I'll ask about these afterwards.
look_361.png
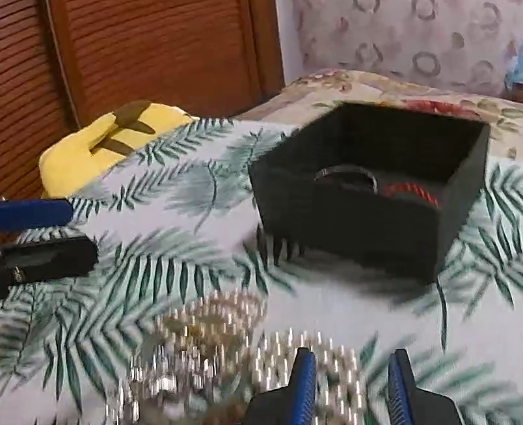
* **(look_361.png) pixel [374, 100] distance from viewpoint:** 1279 mm
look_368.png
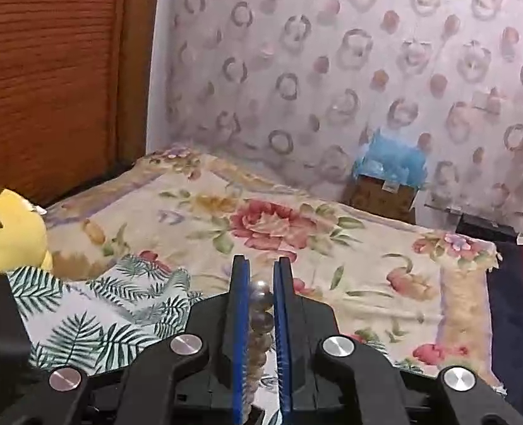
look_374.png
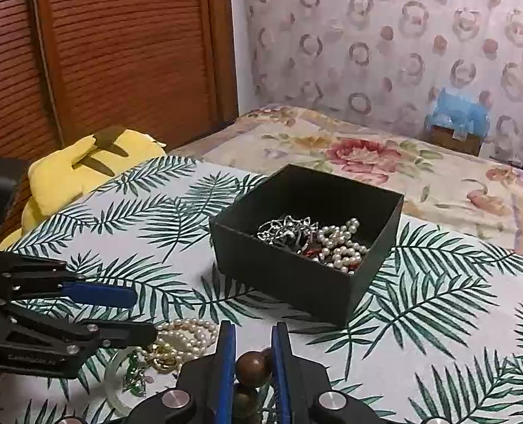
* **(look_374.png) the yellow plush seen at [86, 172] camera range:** 709 mm
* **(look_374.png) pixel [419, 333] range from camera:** 239 mm
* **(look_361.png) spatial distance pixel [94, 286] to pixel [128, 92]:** 869 mm
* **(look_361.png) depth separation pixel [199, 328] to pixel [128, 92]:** 814 mm
